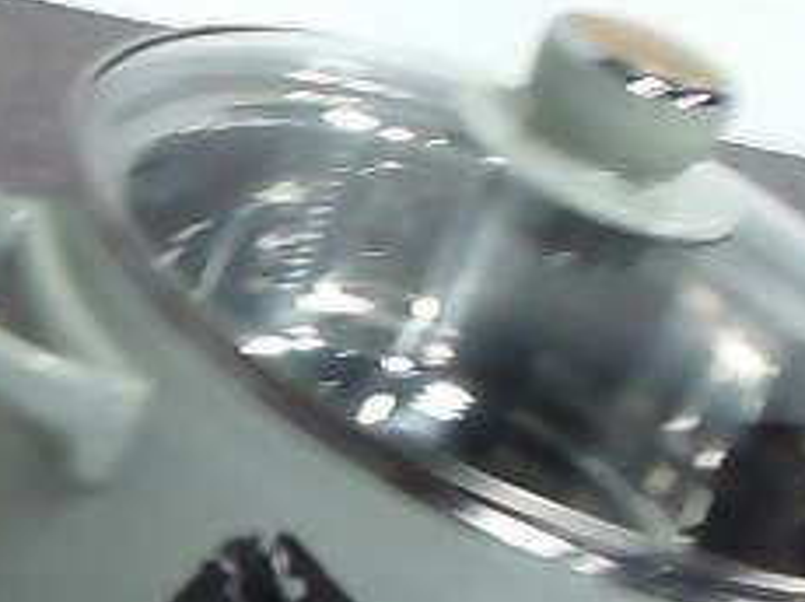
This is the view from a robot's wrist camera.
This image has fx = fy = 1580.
the on-screen vertical direction for getting the lid knob to the pot handle is down
The horizontal direction the lid knob must move in the image to reach the pot handle is left.
